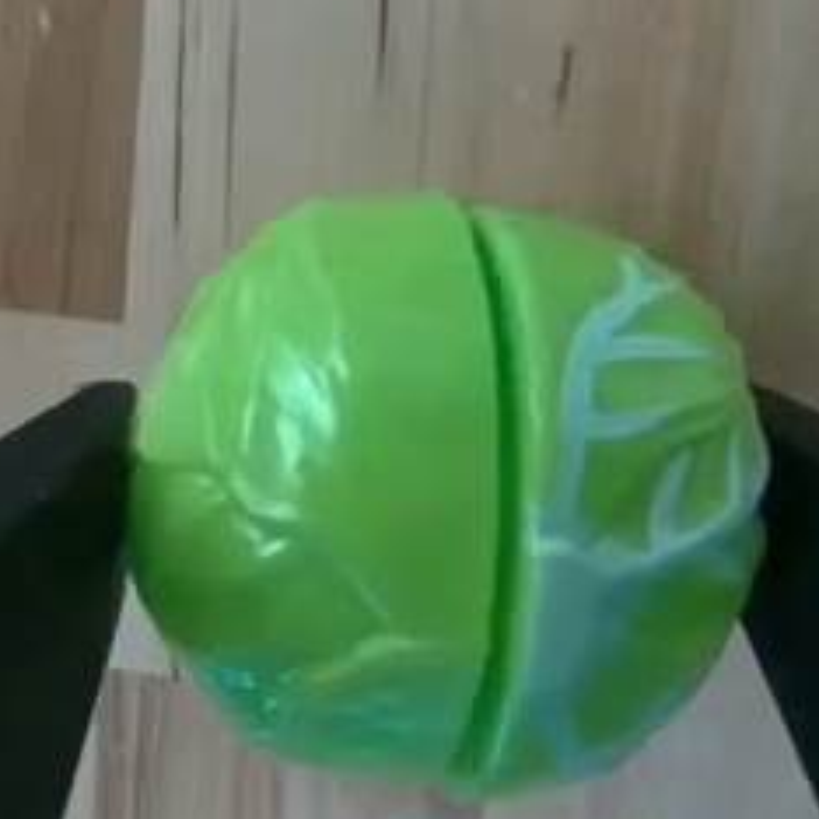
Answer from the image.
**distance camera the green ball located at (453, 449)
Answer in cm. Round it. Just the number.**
8

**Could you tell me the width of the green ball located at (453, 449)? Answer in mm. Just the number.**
49

